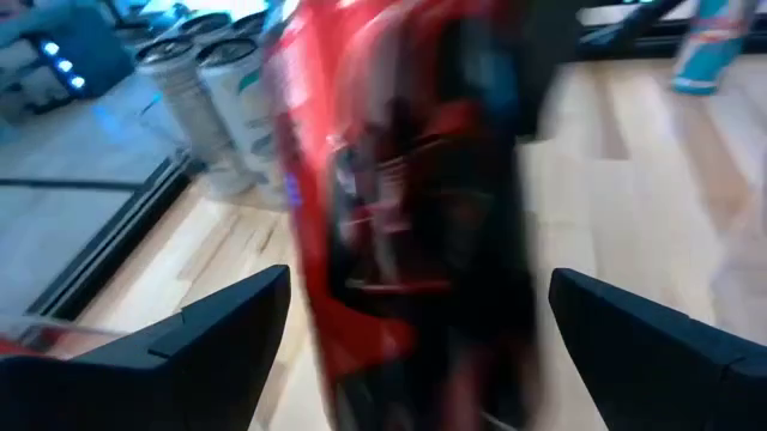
can position in the image:
[240, 105]
